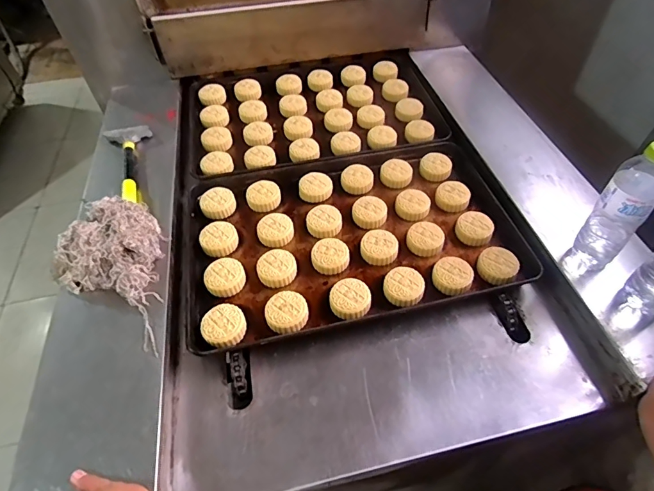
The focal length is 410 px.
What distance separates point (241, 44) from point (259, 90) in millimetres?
114

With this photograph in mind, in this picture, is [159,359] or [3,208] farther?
[3,208]

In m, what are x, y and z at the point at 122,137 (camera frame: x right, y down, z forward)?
(-0.449, -0.238, 0.922)

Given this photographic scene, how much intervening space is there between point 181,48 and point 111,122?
0.254 m

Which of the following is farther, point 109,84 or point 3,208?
point 3,208

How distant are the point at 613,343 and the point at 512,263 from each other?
0.187 metres

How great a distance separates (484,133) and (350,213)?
0.388 m

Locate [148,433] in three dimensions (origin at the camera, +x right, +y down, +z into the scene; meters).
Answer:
(-0.231, 0.245, 0.545)

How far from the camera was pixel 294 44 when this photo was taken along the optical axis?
108.6cm

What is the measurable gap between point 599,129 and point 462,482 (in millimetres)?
1385

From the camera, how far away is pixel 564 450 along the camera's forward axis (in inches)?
43.51

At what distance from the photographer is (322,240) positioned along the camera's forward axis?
754mm

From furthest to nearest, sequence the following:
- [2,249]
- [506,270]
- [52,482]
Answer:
[2,249], [506,270], [52,482]

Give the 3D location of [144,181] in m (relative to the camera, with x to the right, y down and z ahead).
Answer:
(-0.376, -0.132, 0.865)

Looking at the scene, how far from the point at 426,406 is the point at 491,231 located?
0.348 meters

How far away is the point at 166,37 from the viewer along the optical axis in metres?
1.006

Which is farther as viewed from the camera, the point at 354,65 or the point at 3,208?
the point at 3,208

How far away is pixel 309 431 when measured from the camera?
58.3 cm

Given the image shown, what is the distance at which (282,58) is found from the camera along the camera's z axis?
3.608 ft

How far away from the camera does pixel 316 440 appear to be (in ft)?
1.885

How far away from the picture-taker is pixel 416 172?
91.4cm

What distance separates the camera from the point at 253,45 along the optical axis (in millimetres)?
1057

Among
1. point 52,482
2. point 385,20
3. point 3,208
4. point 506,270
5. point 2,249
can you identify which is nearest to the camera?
point 52,482
